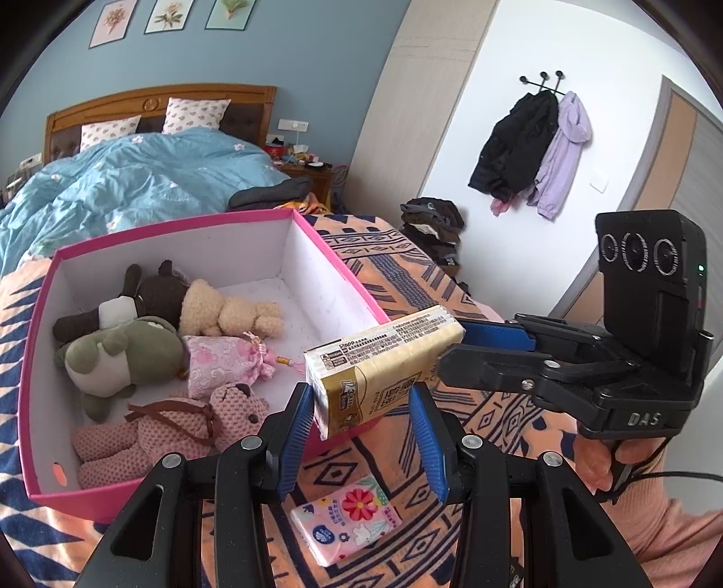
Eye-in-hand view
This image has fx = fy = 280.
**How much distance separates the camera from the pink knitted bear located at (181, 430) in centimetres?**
About 14.8 cm.

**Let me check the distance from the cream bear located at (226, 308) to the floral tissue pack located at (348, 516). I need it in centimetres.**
About 22.1 cm.

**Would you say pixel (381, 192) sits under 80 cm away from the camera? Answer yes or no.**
No.

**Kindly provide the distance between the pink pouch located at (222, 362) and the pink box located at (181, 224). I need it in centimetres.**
About 15.1 cm.

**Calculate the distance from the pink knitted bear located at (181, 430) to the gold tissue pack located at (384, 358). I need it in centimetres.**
About 14.9 cm.

